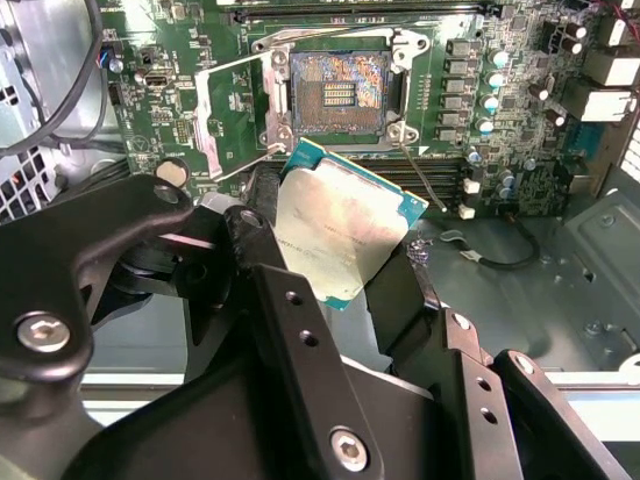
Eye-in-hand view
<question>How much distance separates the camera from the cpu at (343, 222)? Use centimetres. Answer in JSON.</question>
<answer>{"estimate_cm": 14.2}</answer>
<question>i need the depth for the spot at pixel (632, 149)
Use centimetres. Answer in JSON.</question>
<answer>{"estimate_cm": 26.6}</answer>
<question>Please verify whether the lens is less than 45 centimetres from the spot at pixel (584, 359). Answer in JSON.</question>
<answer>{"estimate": true}</answer>
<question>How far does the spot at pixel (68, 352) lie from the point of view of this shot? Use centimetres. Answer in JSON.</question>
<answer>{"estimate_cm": 5.9}</answer>
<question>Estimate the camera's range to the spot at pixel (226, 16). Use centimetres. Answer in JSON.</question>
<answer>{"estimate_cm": 25.9}</answer>
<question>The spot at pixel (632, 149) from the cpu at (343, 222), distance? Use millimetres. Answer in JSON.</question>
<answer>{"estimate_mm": 214}</answer>
